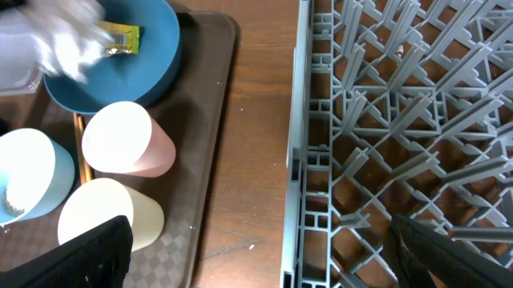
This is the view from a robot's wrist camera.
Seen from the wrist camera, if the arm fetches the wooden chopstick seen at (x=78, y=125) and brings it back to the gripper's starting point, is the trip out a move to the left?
yes
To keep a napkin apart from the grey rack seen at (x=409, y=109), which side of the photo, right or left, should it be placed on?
left
